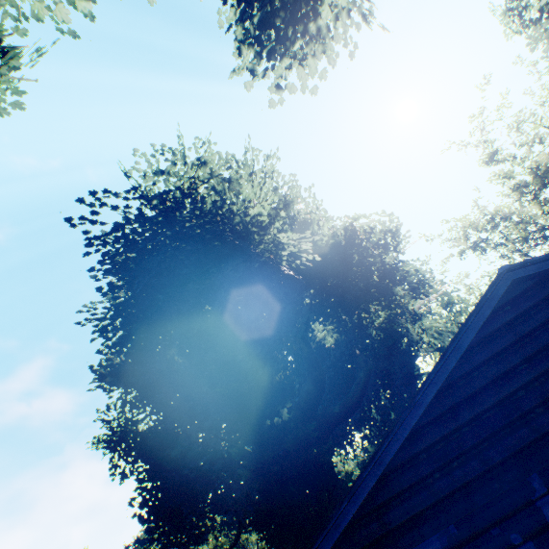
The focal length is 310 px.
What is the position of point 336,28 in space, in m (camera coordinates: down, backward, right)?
(-7.32, -8.91, 1.86)

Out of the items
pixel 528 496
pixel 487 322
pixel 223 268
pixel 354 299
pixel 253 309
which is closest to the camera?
pixel 528 496

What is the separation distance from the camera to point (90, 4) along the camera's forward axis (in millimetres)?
6401

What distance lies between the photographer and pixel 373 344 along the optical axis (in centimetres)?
2589

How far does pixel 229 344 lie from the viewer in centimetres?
1788

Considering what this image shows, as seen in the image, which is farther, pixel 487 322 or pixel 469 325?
pixel 487 322

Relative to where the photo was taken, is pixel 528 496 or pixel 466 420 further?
pixel 466 420

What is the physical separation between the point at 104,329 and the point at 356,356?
59.0ft

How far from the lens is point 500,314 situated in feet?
16.6

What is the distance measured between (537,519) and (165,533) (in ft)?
78.2

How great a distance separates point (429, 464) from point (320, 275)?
14.3m

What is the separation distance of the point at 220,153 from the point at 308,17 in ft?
32.8

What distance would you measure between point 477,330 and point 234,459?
60.9ft

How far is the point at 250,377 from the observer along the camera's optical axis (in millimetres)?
15424

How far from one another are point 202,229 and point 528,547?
48.1 feet

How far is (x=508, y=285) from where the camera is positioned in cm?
476

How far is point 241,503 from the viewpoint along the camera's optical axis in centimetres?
1725

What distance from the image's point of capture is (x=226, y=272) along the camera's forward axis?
436 inches

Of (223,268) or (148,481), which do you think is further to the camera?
(148,481)

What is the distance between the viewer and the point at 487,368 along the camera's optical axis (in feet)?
15.7

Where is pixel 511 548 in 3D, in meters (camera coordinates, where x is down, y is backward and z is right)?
(3.39, -3.78, 2.94)

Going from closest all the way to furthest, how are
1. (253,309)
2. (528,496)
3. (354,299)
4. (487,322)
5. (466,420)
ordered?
(528,496) < (466,420) < (487,322) < (354,299) < (253,309)

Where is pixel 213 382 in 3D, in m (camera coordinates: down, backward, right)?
(6.43, -18.79, -3.62)
